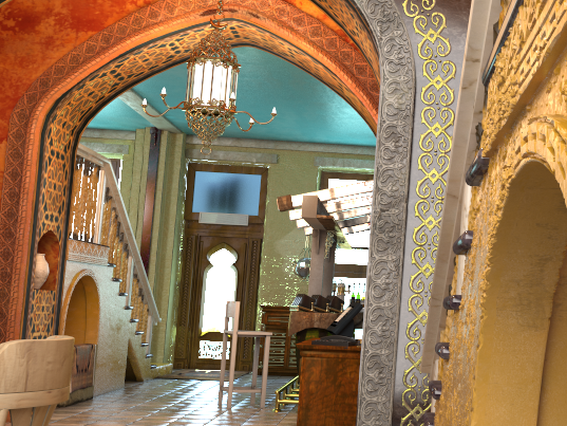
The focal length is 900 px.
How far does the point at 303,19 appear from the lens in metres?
9.99

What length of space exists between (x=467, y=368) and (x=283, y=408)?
9.27 meters

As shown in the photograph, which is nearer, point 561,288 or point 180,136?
point 561,288

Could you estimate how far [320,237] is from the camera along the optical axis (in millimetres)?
12297

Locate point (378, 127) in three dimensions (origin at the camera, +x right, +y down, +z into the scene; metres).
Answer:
(0.67, -0.61, 6.50)

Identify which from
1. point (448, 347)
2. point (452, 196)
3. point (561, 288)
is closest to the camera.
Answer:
point (561, 288)

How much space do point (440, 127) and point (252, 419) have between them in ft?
16.9

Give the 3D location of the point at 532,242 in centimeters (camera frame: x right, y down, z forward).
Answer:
(53, 6, 186)

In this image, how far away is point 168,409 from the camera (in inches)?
444

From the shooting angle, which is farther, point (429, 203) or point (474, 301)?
point (429, 203)

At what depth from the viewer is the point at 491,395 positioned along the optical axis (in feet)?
6.84

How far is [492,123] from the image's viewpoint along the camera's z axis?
2.13 metres

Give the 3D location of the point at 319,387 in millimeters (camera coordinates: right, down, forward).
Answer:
(277, 1252, 6531)

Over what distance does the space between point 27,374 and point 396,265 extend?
366 centimetres

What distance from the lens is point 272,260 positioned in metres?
17.6

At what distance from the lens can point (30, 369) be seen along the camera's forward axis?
3096 millimetres

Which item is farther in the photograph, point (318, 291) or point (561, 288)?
point (318, 291)

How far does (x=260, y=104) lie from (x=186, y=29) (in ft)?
14.7

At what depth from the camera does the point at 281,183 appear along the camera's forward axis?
58.4 feet

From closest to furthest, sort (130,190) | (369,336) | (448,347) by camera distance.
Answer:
(448,347) < (369,336) < (130,190)

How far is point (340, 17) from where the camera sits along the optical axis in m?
7.53

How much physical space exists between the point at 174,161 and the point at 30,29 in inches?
294

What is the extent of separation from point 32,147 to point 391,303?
5194 mm
